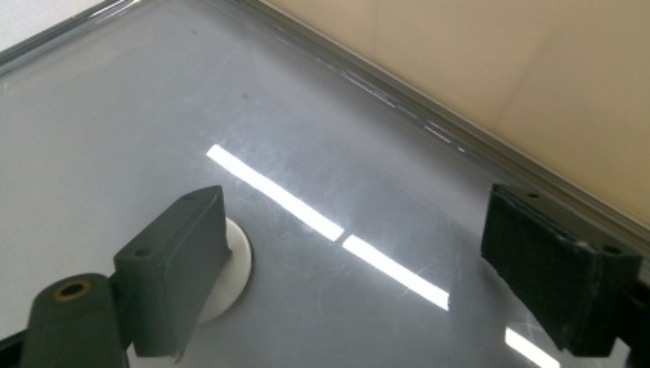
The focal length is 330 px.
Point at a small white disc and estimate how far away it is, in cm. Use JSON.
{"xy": [233, 266], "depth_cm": 10.4}
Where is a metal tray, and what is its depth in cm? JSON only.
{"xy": [154, 115], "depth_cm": 14.0}
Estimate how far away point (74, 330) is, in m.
0.05
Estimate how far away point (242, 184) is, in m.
0.12
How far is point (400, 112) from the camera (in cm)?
13.5
